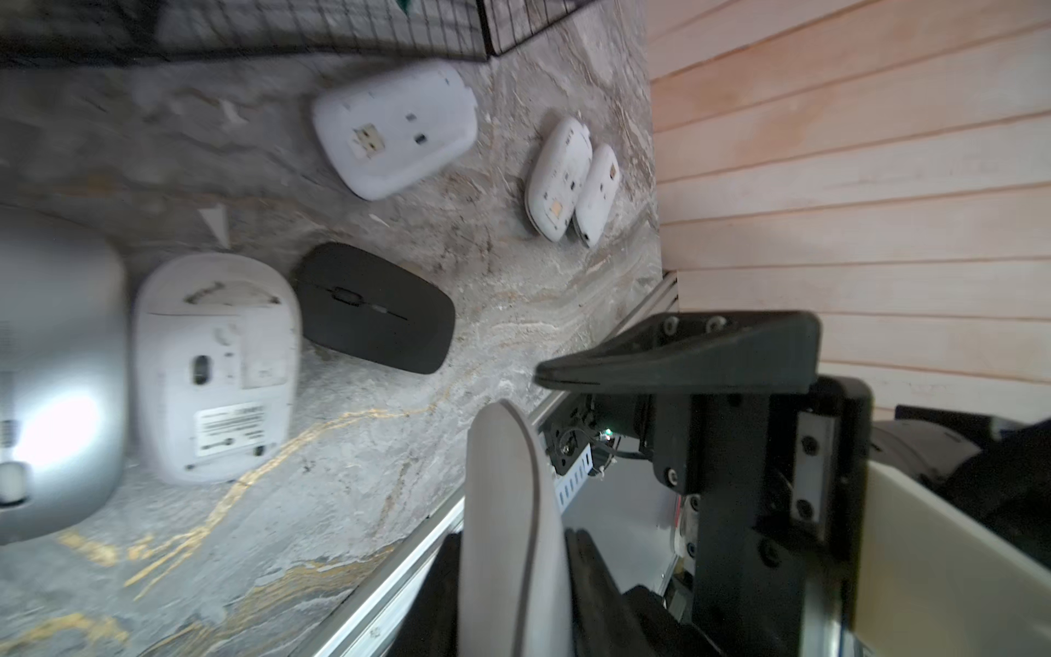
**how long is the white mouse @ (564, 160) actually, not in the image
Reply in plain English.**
around 11.0 cm

